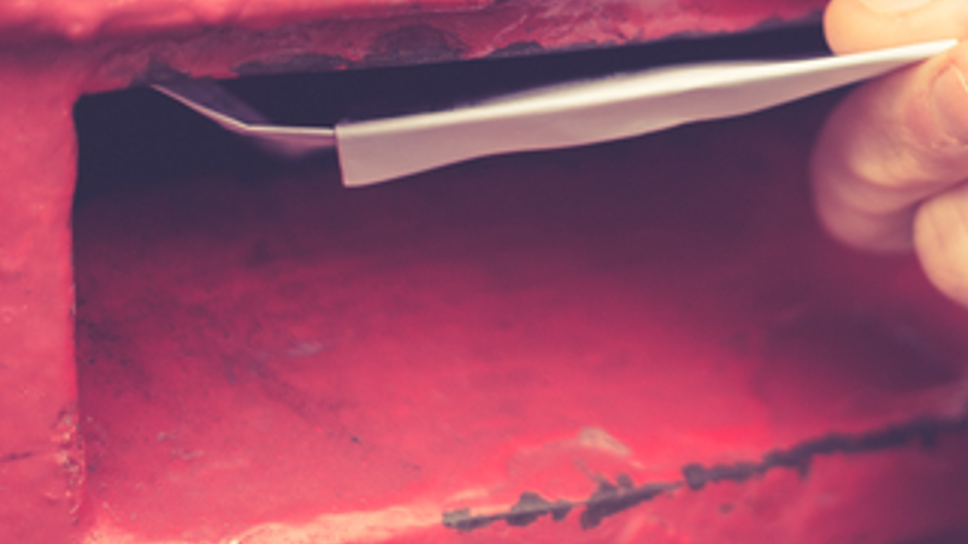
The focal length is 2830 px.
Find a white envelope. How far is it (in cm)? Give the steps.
Pixel: (552, 110)
Opposite edges: (152, 86), (951, 43)
Size in the image = sqrt((951 - 152)**2 + (86 - 43)**2) = 800 px
Real size ~ 14.4 cm
Depth = focal length * real size / size in the image = 2830 * 14.4 / 800 = 50.9 cm
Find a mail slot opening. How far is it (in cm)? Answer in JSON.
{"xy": [491, 321], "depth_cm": 55.9}
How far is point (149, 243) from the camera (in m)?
0.552
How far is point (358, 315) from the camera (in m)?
0.549
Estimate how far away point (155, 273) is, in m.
0.546
